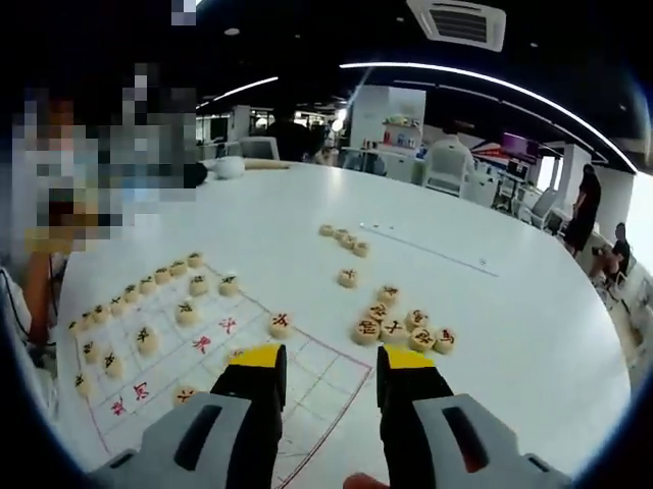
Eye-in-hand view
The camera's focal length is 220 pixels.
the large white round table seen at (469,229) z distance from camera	48.0 cm
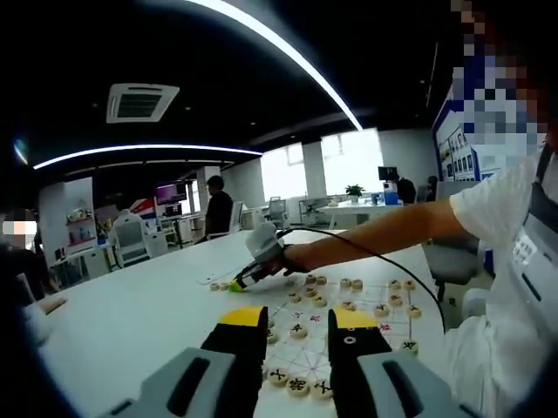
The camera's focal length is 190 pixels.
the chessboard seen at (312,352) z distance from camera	21.6 cm
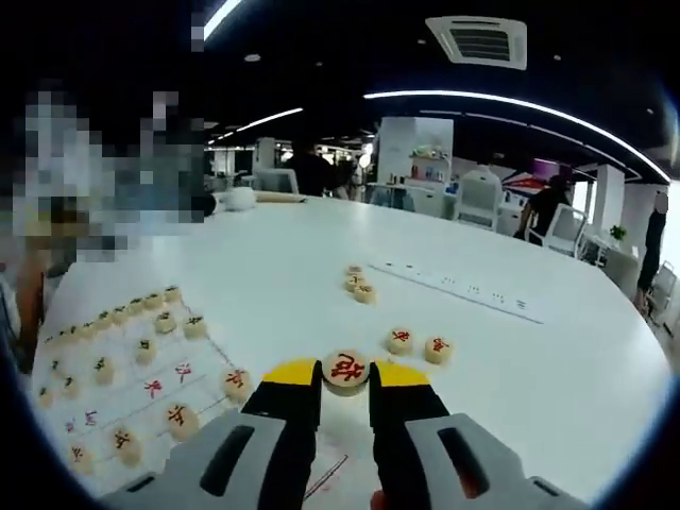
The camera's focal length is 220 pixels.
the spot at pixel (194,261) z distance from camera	34.3 cm
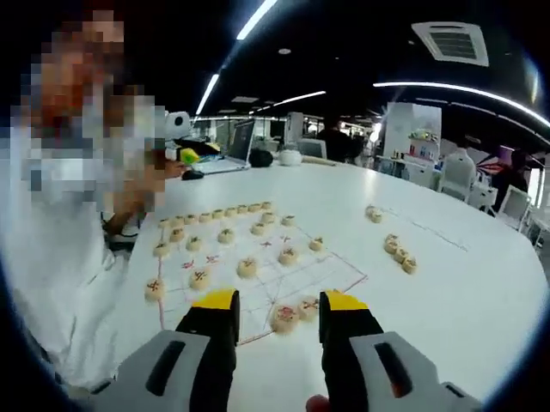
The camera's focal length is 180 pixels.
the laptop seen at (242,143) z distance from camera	90.6 cm
